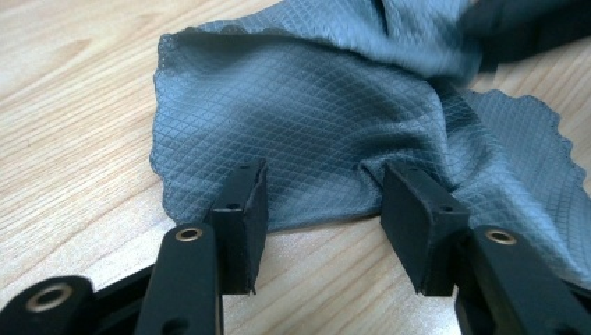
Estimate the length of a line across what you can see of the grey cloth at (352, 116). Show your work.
Actual size ≈ 14.6 cm
Edge pixels: (157, 86), (569, 150)
Size in pixels = sqrt((569 - 157)^2 + (150 - 86)^2) = 417 px
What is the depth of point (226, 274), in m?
0.07
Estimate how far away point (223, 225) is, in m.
0.07
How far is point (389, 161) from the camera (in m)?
0.10
